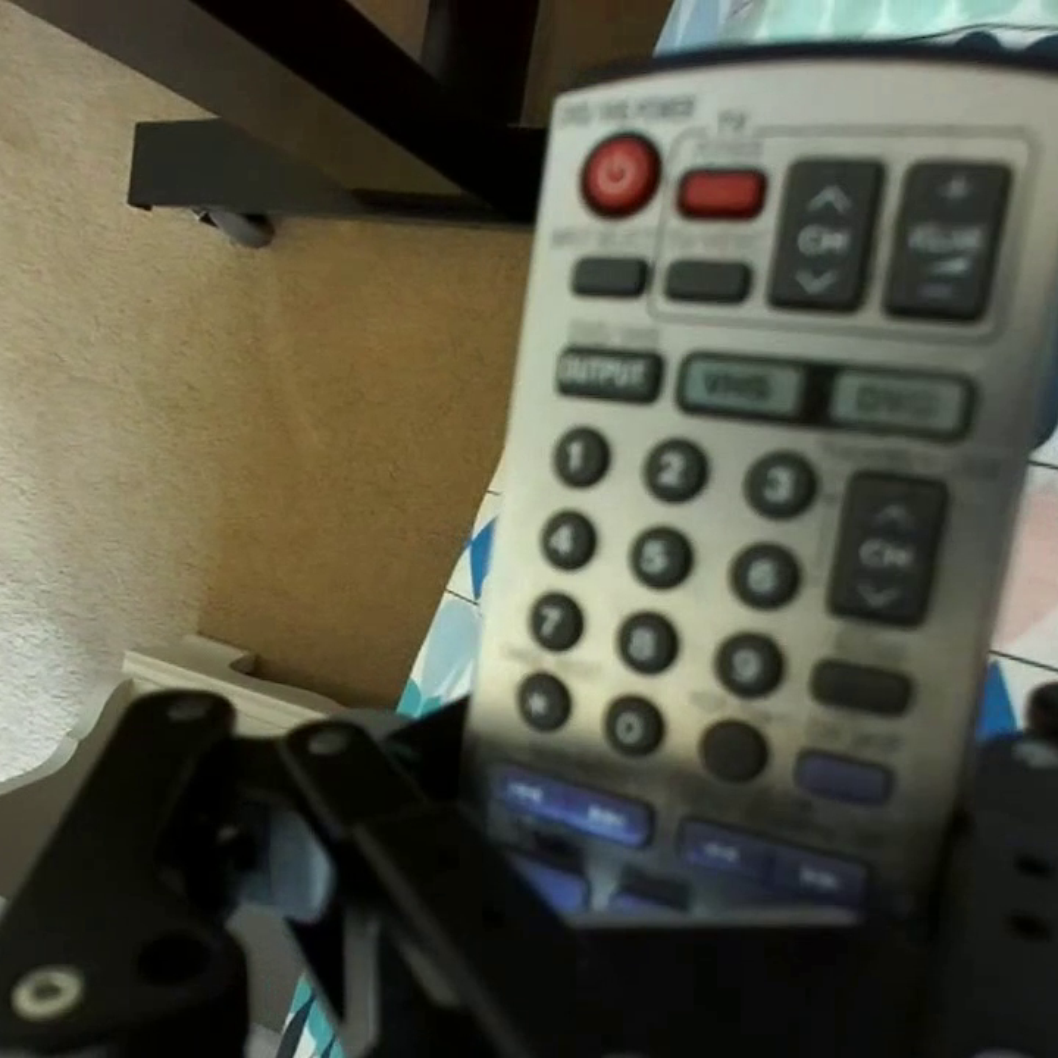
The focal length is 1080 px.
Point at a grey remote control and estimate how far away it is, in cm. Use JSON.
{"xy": [811, 200], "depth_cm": 9.6}
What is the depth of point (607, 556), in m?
0.109
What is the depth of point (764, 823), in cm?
10.2
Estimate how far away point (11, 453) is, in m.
1.221
